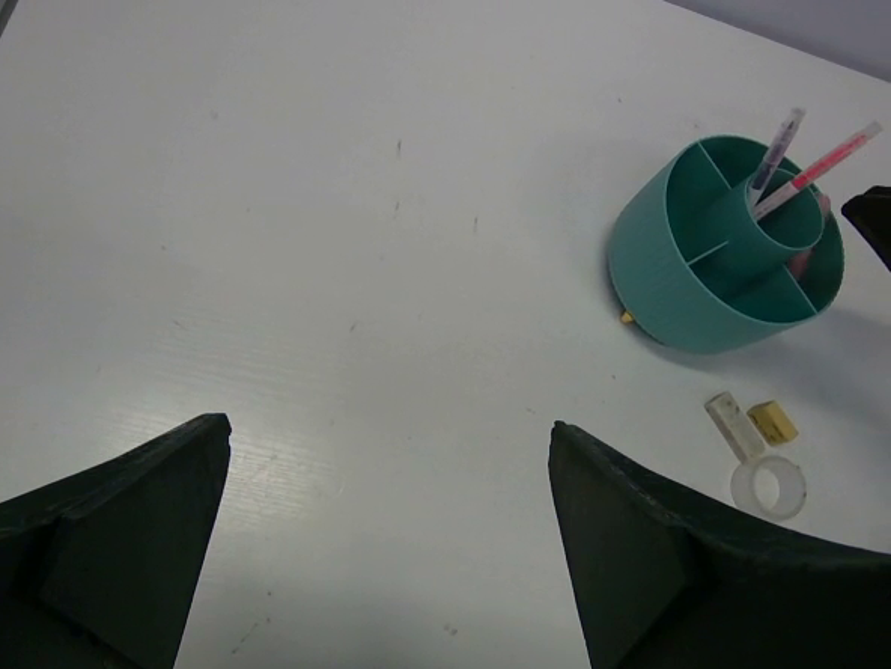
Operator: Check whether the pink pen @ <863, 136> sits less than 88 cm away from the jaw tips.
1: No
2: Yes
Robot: 2
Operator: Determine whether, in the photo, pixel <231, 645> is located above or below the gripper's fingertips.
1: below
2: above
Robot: 1
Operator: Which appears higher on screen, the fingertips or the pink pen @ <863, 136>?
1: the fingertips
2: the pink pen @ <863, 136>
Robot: 2
